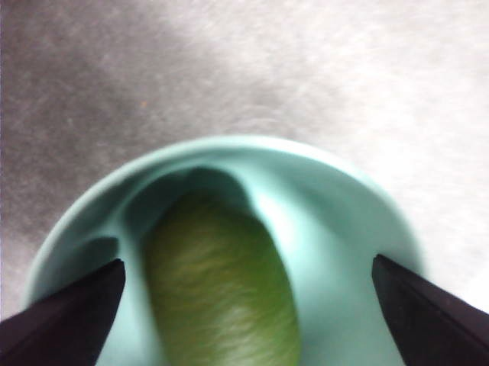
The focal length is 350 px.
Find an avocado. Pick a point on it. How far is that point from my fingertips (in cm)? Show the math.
Where the fingertips would meet: at (253, 266), depth ≈ 12.3 cm
Avocado: at (222, 298), depth ≈ 11.0 cm
Forward = object depth − fingertip depth = 11.0 − 12.3 = -1.3 cm
Right of the fingertips ≈ -1.0 cm
Down from the fingertips ≈ 0.7 cm
Distance = √(forward² + right² + down²) = √((-1.3)² + (-1.0)² + 0.7²) = 1.8 cm
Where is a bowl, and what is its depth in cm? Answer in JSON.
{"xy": [336, 229], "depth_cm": 14.7}
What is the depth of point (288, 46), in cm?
14.7
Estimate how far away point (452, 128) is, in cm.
16.8
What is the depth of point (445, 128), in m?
0.168
